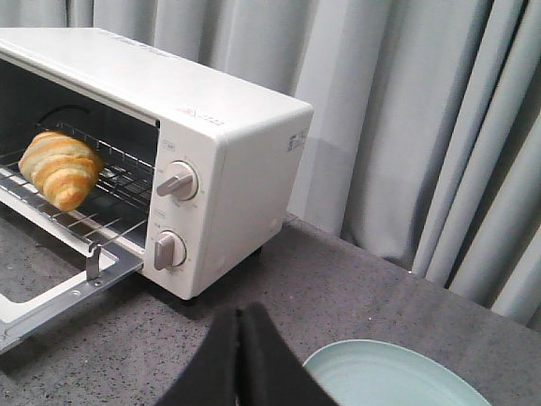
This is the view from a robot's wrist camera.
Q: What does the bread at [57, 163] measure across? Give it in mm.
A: I'd estimate 83 millimeters.
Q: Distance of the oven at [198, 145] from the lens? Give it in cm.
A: The depth is 39.6 centimeters.
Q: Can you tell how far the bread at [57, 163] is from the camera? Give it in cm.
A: 48.2 centimeters or so.
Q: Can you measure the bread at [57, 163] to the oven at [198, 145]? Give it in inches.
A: Roughly 7.0 inches in a straight line.
